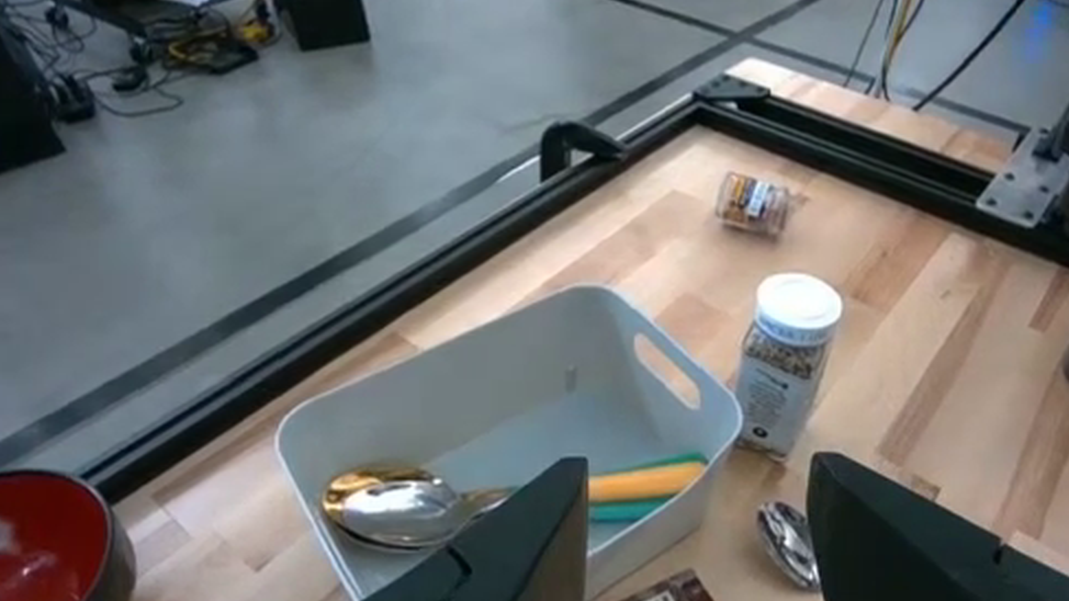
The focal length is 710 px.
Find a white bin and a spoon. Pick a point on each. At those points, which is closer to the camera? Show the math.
White bin: pixel (534, 393), depth ≈ 43.7 cm
Spoon: pixel (394, 505), depth ≈ 35.8 cm
Compare the depths: 35.8 < 43.7
Closer: spoon
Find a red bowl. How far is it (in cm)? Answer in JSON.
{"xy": [31, 573], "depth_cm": 32.1}
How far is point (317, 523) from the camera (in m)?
0.314
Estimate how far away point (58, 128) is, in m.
2.265
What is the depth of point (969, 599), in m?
0.064
